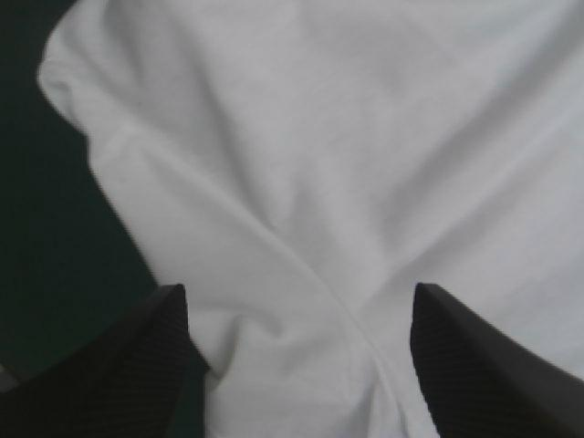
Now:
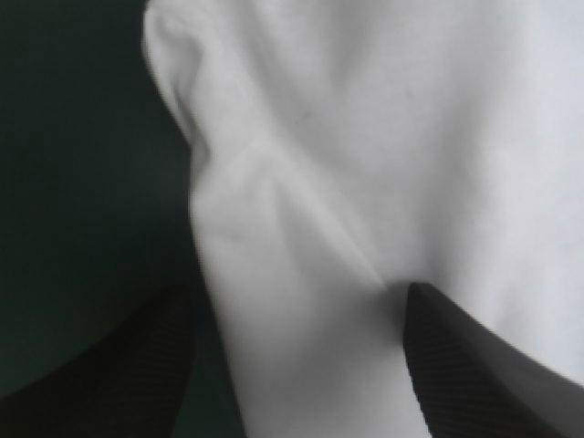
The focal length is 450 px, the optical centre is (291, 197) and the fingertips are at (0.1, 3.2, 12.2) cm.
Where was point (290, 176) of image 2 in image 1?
[145, 140]
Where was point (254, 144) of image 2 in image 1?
[121, 129]
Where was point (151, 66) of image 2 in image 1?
[48, 99]
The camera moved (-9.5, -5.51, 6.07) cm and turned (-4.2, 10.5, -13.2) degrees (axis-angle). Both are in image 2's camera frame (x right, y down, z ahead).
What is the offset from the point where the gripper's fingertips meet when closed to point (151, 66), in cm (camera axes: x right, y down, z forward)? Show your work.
Same point in image 1: (48, 99)
Lens distortion: small
With the camera's turn undone = (48, 99) rotated by (4.2, -10.5, 13.2) degrees = (-40, -23)
Disparity in x = -40 − 151 = -191 px
Pixels from centre = -40 − 291 = -331 px
Depth = (focal length × move right − pixels from centre × move ahead) / disparity = (450 × (-9.5) − (-331) × 6.07) / (-191) = (-4275 − (-2009.17)) / (-191) = -2265.83 / (-191) = 11.9 cm
Right of the camera = (x − centre x) × depth / focal length = (151 − 291) × 11.9 / 450 = -3.7 cm
Down from the camera = (y − centre y) × depth / focal length = (66 − 197) × 11.9 / 450 = -3.5 cm
From the fingertips = (right, down, depth) − fingertips = (-3.7, -3.5, 11.9) − (0.1, 3.2, 12.2) = (-3.8, -6.7, -0.3) cm
Between the fingers? no
